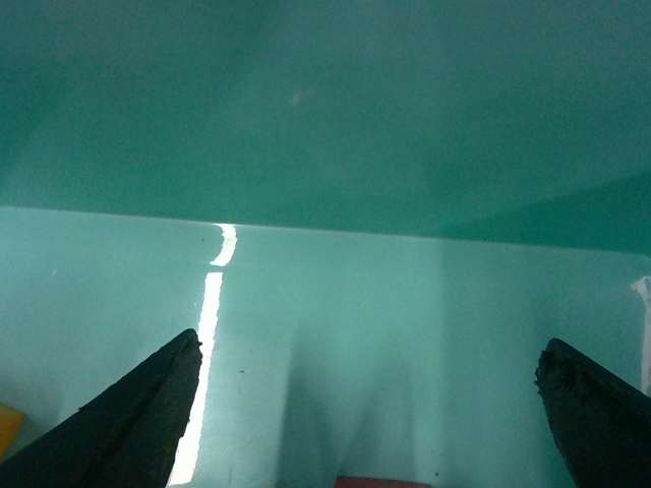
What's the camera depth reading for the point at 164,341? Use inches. 5.6 inches
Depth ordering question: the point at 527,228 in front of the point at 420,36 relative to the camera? no
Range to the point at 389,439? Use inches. 5.1 inches
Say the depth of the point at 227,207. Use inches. 5.5 inches
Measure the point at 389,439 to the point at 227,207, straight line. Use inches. 3.7 inches
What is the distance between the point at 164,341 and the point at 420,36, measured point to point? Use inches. 4.9 inches
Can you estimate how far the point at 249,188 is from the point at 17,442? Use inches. 4.5 inches
